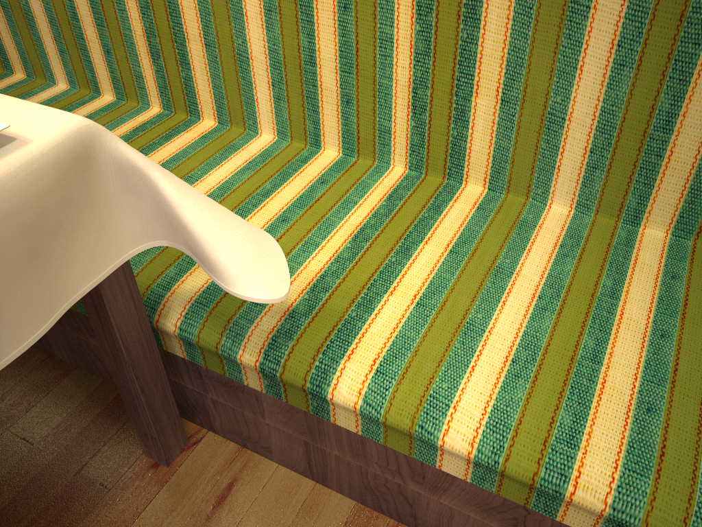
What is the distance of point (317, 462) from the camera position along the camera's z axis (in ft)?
3.82

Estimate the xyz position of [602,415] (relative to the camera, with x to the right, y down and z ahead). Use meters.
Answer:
(0.38, 0.23, 0.91)

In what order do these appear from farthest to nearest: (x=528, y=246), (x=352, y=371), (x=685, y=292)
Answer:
(x=528, y=246), (x=685, y=292), (x=352, y=371)

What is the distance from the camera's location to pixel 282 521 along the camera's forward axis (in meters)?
1.16

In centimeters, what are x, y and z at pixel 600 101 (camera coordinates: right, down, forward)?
(47, -31, 115)

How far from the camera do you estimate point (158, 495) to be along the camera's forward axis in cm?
120

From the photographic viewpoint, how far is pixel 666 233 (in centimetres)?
124

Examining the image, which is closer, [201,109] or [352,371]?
[352,371]

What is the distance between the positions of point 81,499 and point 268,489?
14.5 inches

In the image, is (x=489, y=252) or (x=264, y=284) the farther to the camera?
(x=489, y=252)

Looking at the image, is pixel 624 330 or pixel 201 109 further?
pixel 201 109

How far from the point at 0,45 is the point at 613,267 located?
191 cm

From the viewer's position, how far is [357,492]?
116 cm

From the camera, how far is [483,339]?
1.03 metres

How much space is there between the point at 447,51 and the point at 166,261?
2.33 ft

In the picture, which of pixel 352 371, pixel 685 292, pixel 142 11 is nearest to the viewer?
pixel 352 371

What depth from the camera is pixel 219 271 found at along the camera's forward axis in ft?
3.03

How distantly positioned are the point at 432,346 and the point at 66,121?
2.12ft

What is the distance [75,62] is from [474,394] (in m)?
1.54

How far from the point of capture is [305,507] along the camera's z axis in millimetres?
1177

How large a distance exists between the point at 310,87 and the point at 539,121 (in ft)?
1.78

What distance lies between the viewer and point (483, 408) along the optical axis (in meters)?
0.93

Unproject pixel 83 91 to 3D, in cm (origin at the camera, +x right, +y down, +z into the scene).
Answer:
(-81, -52, 185)
